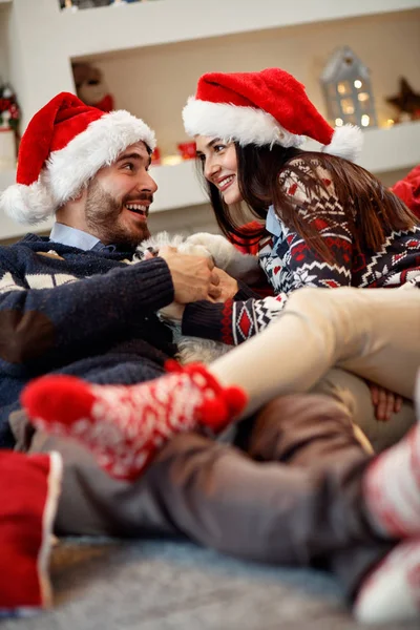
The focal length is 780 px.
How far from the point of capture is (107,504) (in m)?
1.04

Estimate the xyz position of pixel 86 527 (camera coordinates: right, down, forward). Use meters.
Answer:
(-0.17, 0.30, 1.09)

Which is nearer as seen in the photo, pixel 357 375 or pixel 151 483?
pixel 151 483

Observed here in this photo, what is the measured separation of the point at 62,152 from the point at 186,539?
1.28 meters

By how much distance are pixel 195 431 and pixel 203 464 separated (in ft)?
0.28

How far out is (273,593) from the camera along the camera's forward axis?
2.78 feet

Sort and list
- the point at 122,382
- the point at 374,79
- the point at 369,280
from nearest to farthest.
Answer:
the point at 122,382 < the point at 369,280 < the point at 374,79

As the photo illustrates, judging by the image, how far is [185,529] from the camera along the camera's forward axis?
38.1 inches

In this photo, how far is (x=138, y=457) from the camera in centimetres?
96

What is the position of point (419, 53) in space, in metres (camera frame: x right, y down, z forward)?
(1.14, -1.42, 4.22)

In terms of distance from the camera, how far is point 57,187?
203 centimetres

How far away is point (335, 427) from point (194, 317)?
598 mm

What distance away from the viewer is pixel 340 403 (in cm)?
133

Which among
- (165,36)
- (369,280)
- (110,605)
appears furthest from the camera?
(165,36)

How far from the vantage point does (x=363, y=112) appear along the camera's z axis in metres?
3.92

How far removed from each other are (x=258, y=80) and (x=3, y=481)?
1.36 m

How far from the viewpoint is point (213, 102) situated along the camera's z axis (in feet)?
6.72

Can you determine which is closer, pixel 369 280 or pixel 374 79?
pixel 369 280

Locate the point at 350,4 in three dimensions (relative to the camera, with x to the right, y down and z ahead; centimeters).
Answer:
(66, -146, 366)

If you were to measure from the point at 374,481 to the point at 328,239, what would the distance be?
2.94 feet

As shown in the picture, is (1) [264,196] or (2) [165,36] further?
(2) [165,36]

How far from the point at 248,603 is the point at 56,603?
0.23 meters

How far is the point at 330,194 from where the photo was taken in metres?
1.75
